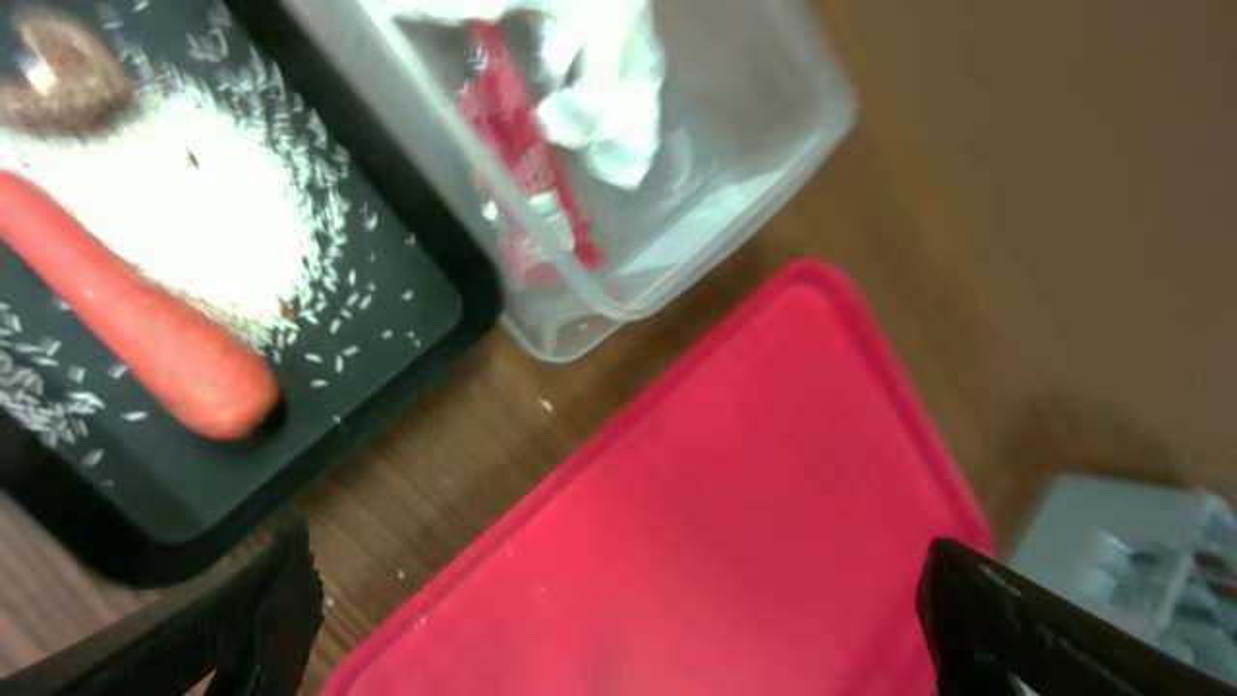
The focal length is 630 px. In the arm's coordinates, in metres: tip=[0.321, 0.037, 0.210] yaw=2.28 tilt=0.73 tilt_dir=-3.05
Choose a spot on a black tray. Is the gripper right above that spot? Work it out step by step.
Black tray: at (116, 513)
Where the gripper would land: (395, 468)
Error right in the picture ≈ -0.104 m
Error up in the picture ≈ -0.015 m
Picture right, in the arm's axes = (cos(yaw), sin(yaw)) = (cos(2.28), sin(2.28)) = (-0.651, 0.759)
Picture up, in the arm's axes = (-sin(yaw), cos(yaw)) = (-0.759, -0.651)
Move = error right × picture right + error up × picture up = -0.104 × (-0.651, 0.759) + (-0.015) × (-0.759, -0.651) = (0.079, -0.069) m
Target = tip + move = (0.321, 0.037) + (0.079, -0.069) = (0.400, -0.032) m
Distance to move = √(0.079² + (-0.069)²) = 0.105 m
Lined up (within 0.02 m)? 0.105 ≥ 0.02, so no
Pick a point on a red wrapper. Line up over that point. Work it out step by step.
Red wrapper: at (526, 165)
Where the gripper would land: (395, 468)
Error right in the picture ≈ 0.051 m
Error up in the picture ≈ 0.150 m
Picture right, in the arm's axes = (cos(yaw), sin(yaw)) = (cos(2.28), sin(2.28)) = (-0.651, 0.759)
Picture up, in the arm's axes = (-sin(yaw), cos(yaw)) = (-0.759, -0.651)
Move = error right × picture right + error up × picture up = 0.051 × (-0.651, 0.759) + 0.150 × (-0.759, -0.651) = (-0.147, -0.059) m
Target = tip + move = (0.321, 0.037) + (-0.147, -0.059) = (0.174, -0.022) m
Distance to move = √((-0.147)² + (-0.059)²) = 0.158 m
Lined up already (within 0.02 m)? 0.158 ≥ 0.02, so no
